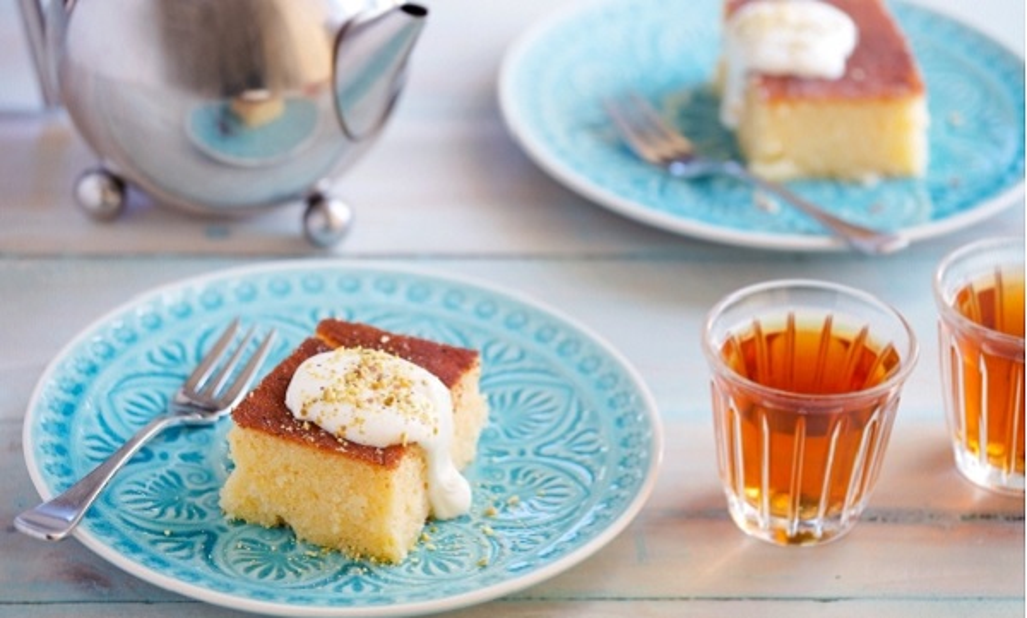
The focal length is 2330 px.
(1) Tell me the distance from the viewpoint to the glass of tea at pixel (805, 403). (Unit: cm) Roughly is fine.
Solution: 70 centimetres.
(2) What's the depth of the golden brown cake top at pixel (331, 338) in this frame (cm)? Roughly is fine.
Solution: 76 centimetres.
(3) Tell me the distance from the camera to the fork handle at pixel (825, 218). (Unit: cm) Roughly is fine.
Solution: 88 centimetres.
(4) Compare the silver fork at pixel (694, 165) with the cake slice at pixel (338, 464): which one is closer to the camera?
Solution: The cake slice.
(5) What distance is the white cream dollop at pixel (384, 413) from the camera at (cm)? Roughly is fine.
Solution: 70 centimetres.
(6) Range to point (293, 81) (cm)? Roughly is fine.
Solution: 82 centimetres.
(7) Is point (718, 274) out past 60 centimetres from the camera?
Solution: Yep.
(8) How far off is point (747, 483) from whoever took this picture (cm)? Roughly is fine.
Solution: 73 centimetres.
